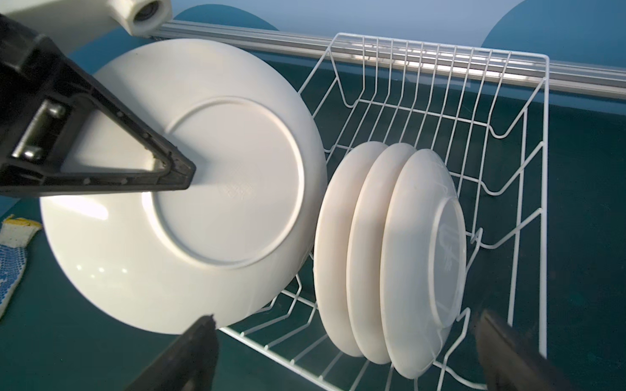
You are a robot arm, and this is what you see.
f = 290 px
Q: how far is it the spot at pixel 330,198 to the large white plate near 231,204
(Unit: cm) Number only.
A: 7.9
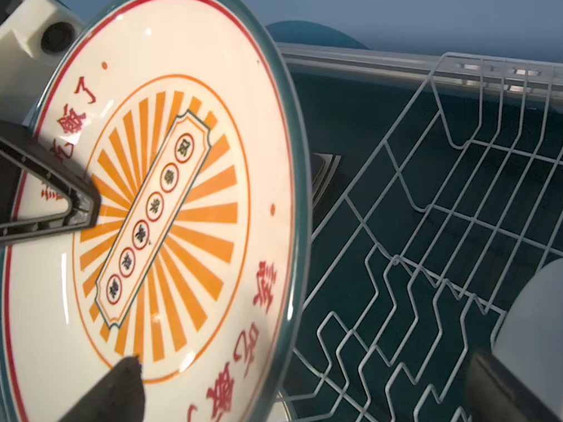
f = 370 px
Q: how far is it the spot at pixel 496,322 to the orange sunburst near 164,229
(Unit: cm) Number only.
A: 35.5
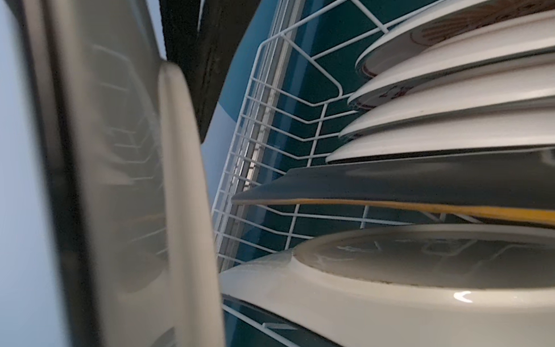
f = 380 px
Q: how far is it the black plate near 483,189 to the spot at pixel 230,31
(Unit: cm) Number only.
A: 11.4
